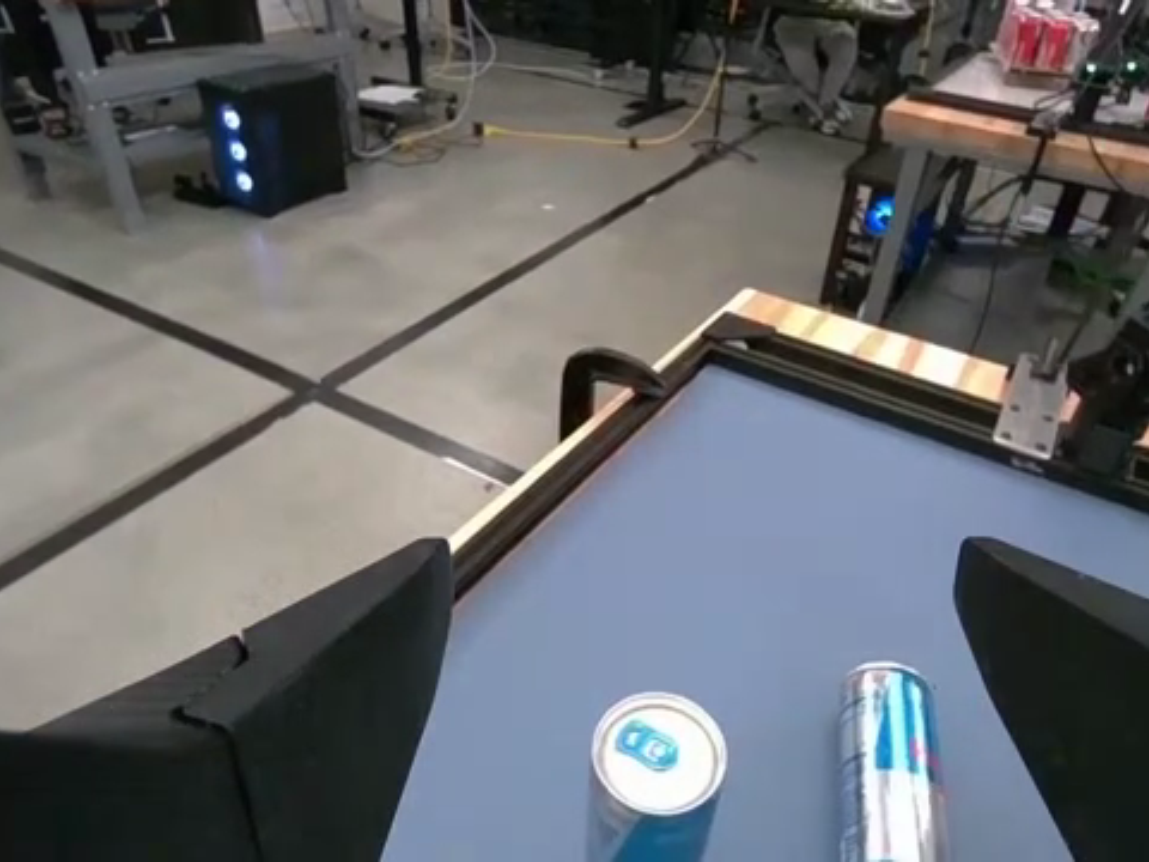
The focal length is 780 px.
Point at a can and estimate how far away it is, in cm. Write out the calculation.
Position in the image: (657, 745)
Opposite edges: (592, 775), (722, 782)
Size in pixels = √((722 − 592)² + (782 − 775)²) = 130 px
Real size ≈ 4.8 cm
Distance from the camera = focal length × real size ÷ size in pixels = 780 × 4.8 ÷ 130 = 28.8 cm
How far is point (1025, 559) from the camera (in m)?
0.096
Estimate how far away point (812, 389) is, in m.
0.772
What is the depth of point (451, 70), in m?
5.132
